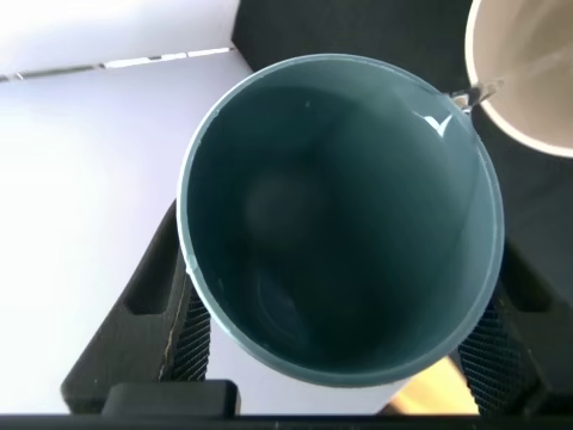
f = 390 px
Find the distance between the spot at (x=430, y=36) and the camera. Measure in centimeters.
Approximately 26.1 cm.

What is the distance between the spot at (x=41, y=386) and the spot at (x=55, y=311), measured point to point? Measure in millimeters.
Approximately 53 mm.

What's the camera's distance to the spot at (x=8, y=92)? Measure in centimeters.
Approximately 36.2 cm.

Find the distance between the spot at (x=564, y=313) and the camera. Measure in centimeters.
Approximately 7.8 cm.

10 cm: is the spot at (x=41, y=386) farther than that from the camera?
Yes.

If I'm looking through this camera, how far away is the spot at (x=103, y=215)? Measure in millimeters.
Approximately 336 mm.

